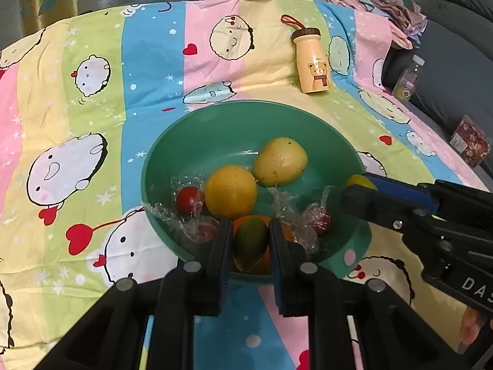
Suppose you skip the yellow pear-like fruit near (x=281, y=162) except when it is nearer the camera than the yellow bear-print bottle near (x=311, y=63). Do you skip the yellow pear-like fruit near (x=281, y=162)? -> no
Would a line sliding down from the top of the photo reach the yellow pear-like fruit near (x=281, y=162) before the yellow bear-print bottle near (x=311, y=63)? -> no
